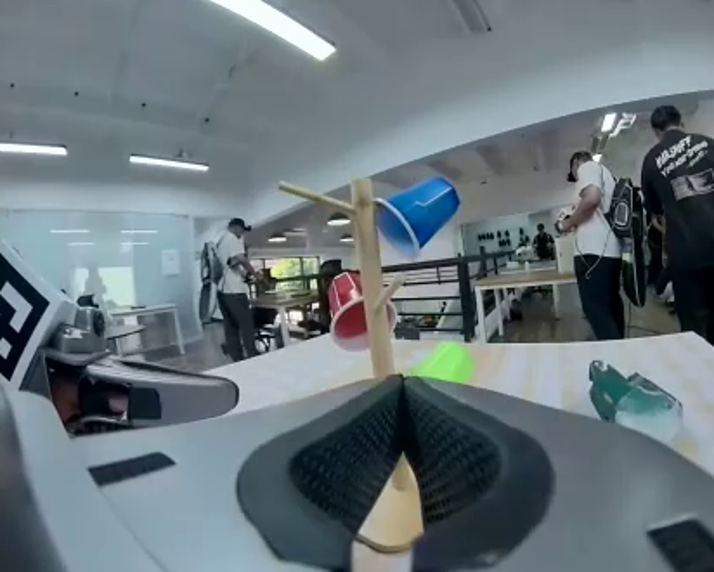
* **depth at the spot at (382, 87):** 2.84 m
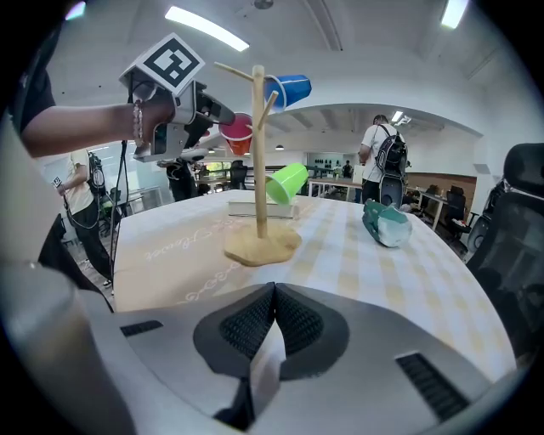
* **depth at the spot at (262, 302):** 0.08 m
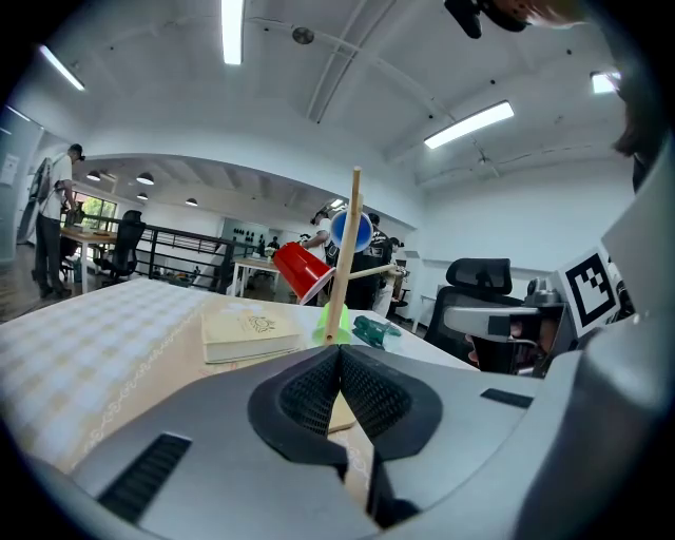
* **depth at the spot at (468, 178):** 2.61 m
